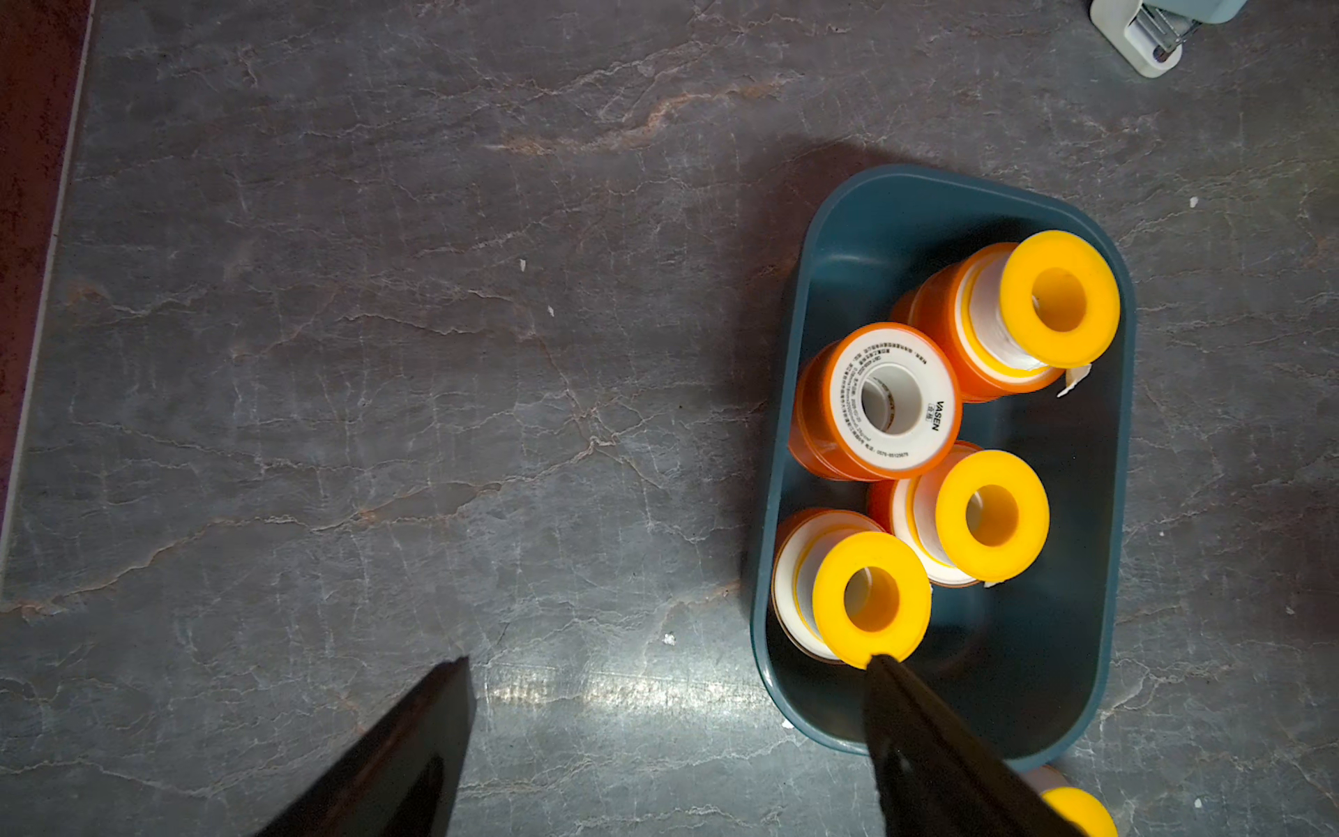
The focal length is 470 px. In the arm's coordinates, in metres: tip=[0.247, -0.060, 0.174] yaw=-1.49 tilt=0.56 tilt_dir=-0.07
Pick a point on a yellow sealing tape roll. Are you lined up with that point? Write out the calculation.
Yellow sealing tape roll: at (992, 510)
Going straight down, the gripper lands at: (637, 540)
Offset right in the picture ~ 0.175 m
Offset up in the picture ~ 0.018 m
Picture right, in the arm's axes = (cos(yaw), sin(yaw)) = (cos(-1.49), sin(-1.49)) = (0.081, -0.997)
Picture up, in the arm's axes = (-sin(yaw), cos(yaw)) = (0.997, 0.081)
Move = offset right * picture right + offset up * picture up = 0.175 * (0.081, -0.997) + 0.018 * (0.997, 0.081) = (0.032, -0.173) m
New position = tip + move = (0.247, -0.060) + (0.032, -0.173) = (0.279, -0.233) m
Distance to move = sqrt(0.032**2 + (-0.173)**2) = 0.176 m
Lined up (within 0.02 m)? 0.176 >= 0.02, so no
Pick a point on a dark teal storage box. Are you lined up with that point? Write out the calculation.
Dark teal storage box: at (1011, 655)
Going straight down, the gripper lands at: (637, 540)
Offset right in the picture ~ 0.194 m
Offset up in the picture ~ -0.054 m
Picture right, in the arm's axes = (cos(yaw), sin(yaw)) = (cos(-1.49), sin(-1.49)) = (0.081, -0.997)
Picture up, in the arm's axes = (-sin(yaw), cos(yaw)) = (0.997, 0.081)
Move = offset right * picture right + offset up * picture up = 0.194 * (0.081, -0.997) + (-0.054) * (0.997, 0.081) = (-0.038, -0.198) m
New position = tip + move = (0.247, -0.060) + (-0.038, -0.198) = (0.209, -0.258) m
Distance to move = sqrt((-0.038)**2 + (-0.198)**2) = 0.202 m
Lined up (within 0.02 m)? 0.202 >= 0.02, so no
